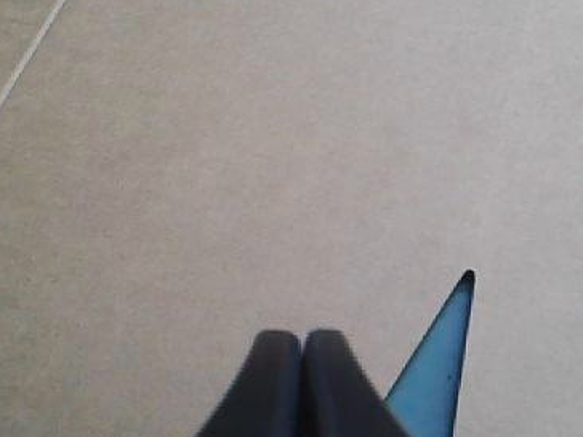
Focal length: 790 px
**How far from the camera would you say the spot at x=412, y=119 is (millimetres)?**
It's about 256 mm away.

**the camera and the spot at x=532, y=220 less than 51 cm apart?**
Yes

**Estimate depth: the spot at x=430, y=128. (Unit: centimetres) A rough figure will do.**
Around 25 cm.

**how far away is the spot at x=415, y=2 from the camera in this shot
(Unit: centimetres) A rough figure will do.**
I'd say 28 cm.

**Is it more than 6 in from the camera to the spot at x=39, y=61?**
Yes

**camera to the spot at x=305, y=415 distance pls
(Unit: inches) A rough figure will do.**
Maybe 4 in.

